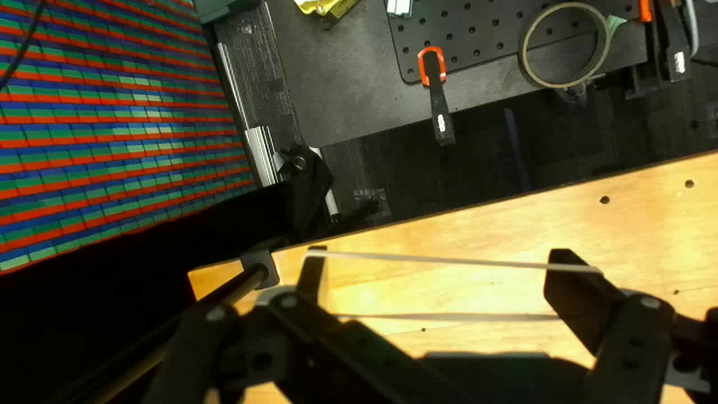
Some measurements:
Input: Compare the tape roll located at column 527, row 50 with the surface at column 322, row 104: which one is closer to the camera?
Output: The tape roll located at column 527, row 50
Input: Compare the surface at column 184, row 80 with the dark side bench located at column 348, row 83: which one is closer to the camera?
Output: The dark side bench located at column 348, row 83
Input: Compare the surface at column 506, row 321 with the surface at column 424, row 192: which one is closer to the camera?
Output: The surface at column 506, row 321
